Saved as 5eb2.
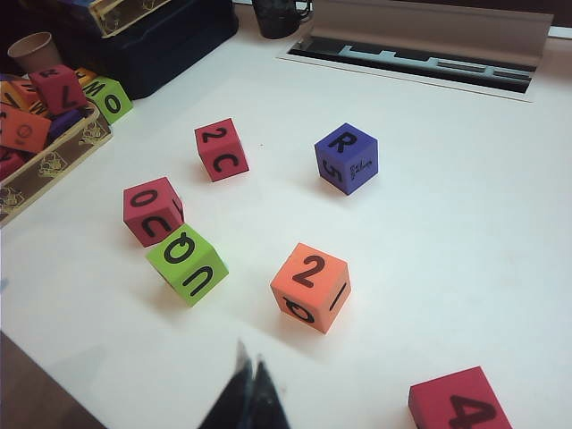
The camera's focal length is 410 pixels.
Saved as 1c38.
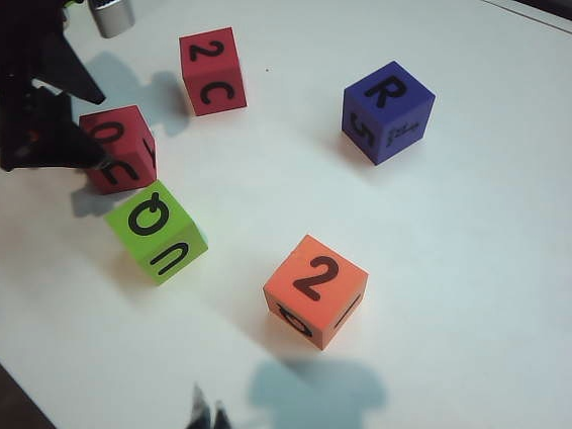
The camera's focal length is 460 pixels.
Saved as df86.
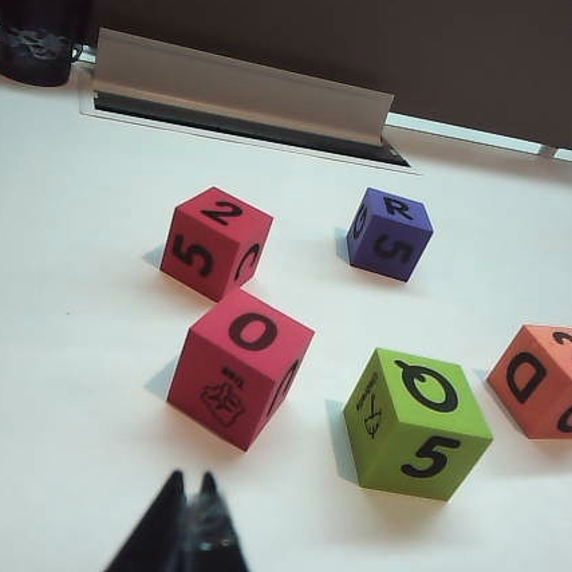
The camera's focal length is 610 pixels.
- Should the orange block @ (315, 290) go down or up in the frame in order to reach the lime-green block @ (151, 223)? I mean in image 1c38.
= up
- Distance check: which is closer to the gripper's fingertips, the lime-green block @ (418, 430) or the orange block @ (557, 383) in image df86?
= lime-green block
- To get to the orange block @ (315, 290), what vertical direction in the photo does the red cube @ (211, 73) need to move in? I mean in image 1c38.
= down
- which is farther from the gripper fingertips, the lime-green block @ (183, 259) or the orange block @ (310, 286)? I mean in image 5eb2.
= lime-green block
